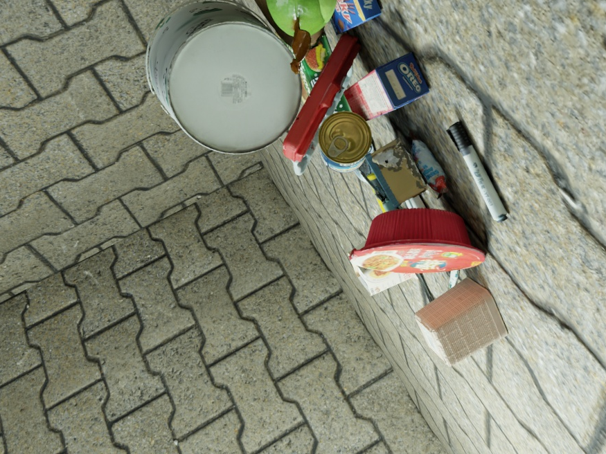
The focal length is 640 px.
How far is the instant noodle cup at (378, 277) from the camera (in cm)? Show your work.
Edges: (369, 294), (413, 274)
Real size ≈ 9.9 cm
Size in the image = √((413 − 369)² + (294 − 274)²) = 48 px
Depth = focal length × real size / size in the image = 640 × 9.9 / 48 = 132.0 cm
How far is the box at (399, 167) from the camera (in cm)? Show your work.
Edges: (384, 145), (417, 197)
Real size ≈ 9.2 cm
Size in the image = √((417 − 384)² + (197 − 145)²) = 62 px
Depth = focal length × real size / size in the image = 640 × 9.2 / 62 = 95.0 cm
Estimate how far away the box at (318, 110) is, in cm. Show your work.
Edges: (351, 34), (291, 161)
Real size ≈ 21.4 cm
Size in the image = √((351 − 291)² + (161 − 34)²) = 140 px
Depth = focal length × real size / size in the image = 640 × 21.4 / 140 = 97.8 cm
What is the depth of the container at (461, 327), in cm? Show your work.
Edges: (425, 339), (494, 299)
Real size ≈ 12.8 cm
Size in the image = √((494 − 425)² + (339 − 299)²) = 80 px
Depth = focal length × real size / size in the image = 640 × 12.8 / 80 = 102.4 cm
